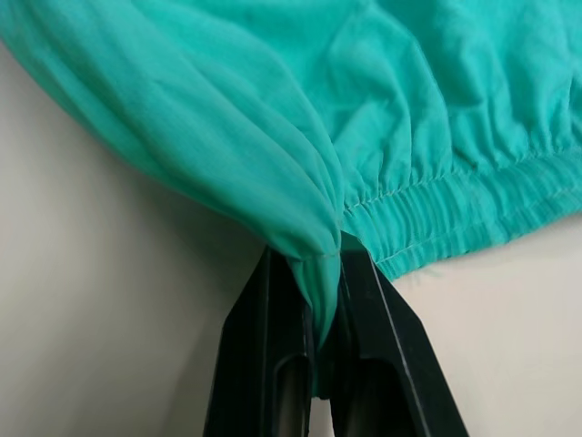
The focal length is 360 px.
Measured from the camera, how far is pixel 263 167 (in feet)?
0.22

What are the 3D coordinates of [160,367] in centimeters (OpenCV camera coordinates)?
(-3.1, 3.6, 8.6)

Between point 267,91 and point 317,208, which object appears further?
point 267,91

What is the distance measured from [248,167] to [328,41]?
2.45 inches

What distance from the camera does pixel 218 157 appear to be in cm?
6.6

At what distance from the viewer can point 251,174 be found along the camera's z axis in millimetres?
66

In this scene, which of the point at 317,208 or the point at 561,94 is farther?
the point at 561,94

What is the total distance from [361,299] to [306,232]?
0.049ft

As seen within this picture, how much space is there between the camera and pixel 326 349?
0.06 metres

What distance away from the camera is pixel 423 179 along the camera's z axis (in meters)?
0.11

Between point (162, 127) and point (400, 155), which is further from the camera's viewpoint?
point (400, 155)

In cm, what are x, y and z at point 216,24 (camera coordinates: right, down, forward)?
(-1.9, -5.0, 9.2)

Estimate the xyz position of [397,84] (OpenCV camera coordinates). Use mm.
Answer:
(33, -41, 112)

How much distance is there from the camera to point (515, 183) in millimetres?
116

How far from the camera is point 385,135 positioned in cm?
10.7

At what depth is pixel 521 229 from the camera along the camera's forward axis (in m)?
0.11

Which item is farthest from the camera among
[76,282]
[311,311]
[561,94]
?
[561,94]

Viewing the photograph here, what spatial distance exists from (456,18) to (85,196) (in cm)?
12.6

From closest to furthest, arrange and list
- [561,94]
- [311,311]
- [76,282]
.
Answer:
[311,311], [76,282], [561,94]

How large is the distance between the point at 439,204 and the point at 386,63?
0.153 feet

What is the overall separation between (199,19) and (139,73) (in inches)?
1.24

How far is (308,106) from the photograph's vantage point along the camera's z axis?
0.316 feet

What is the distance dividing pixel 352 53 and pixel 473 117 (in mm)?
46
